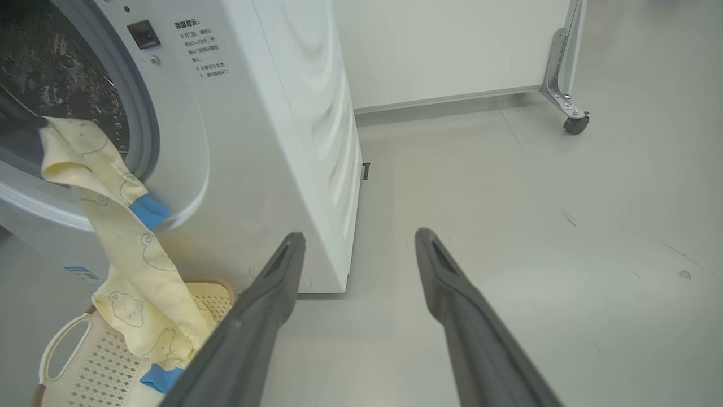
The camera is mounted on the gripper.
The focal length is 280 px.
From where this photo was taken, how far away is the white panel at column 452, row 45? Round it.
79 centimetres
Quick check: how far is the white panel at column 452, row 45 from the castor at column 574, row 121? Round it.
40 centimetres
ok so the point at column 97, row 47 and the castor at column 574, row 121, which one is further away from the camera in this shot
the castor at column 574, row 121
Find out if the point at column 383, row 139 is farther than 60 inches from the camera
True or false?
false
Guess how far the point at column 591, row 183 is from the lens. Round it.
64 centimetres
